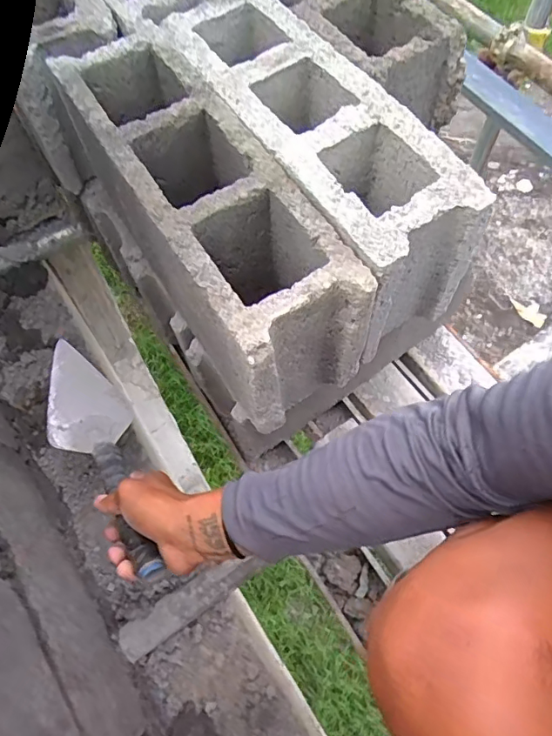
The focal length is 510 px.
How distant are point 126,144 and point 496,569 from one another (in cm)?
44.0

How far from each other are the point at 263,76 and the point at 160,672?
73.4 cm

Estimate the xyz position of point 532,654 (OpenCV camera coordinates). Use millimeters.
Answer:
(109, 122, 218)

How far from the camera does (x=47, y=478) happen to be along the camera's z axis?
2.560 ft

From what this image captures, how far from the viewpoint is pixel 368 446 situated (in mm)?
399

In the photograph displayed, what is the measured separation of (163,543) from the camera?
0.442 m

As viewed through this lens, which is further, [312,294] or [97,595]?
[97,595]

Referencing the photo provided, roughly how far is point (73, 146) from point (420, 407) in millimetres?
513

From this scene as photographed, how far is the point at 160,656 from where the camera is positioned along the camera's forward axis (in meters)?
0.694

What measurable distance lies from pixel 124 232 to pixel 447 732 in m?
0.612

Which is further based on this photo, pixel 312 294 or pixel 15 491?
pixel 15 491

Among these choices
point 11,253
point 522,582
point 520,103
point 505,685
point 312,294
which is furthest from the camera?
point 520,103

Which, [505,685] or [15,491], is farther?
[15,491]

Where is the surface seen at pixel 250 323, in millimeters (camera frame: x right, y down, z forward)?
(-20, -34, 391)

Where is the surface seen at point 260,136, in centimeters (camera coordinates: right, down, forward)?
(-1.4, -21.3, 46.9)

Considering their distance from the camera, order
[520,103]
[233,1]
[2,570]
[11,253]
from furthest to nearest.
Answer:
[520,103] → [11,253] → [233,1] → [2,570]

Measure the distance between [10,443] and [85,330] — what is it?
1.840ft

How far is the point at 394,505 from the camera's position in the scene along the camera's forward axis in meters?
0.388

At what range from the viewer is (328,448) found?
418mm

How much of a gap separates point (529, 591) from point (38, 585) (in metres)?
0.494

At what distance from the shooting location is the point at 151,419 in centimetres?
196.9

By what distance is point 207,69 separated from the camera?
51.0cm

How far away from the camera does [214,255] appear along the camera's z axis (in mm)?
483
